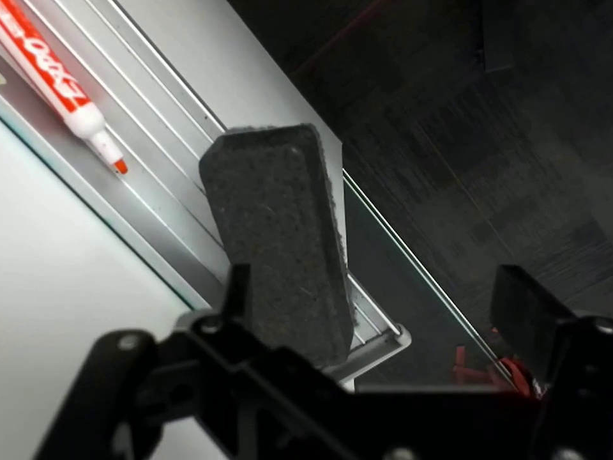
Distance of the whiteboard duster located at (x=279, y=237) from the lens in cm?
21.8
The spot at pixel (x=580, y=147) is it farther from camera than the spot at pixel (x=215, y=80)?
Yes.
depth from camera for the spot at pixel (x=352, y=218)
Give it in cm.
142.4
